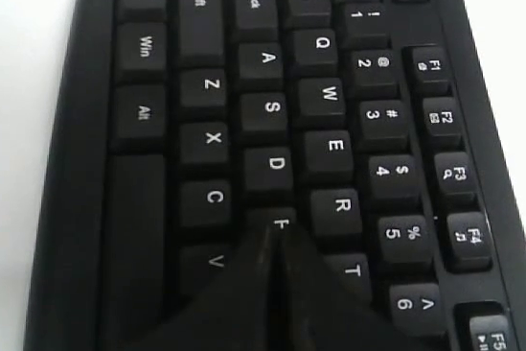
Q: What horizontal direction, left or right, takes the key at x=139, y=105 to the keyboard at x=241, y=93 in this picture?
A: right
Q: With fingers that open to 3 centimeters, is the key narrow enough for the gripper to close around it? Write 1 for yes and 0 for no.
A: 1
